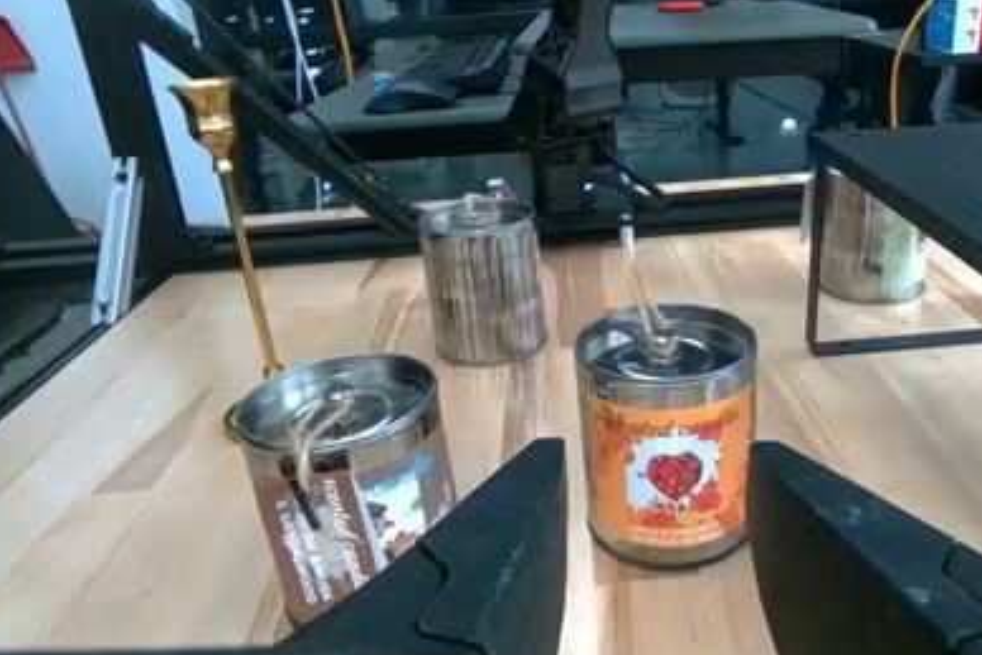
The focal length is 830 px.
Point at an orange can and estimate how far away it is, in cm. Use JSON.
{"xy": [669, 390], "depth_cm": 31.3}
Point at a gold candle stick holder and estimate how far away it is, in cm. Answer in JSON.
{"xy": [208, 92], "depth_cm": 40.6}
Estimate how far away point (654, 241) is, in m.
0.75
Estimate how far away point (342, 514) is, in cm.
28.7
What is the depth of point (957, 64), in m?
2.23
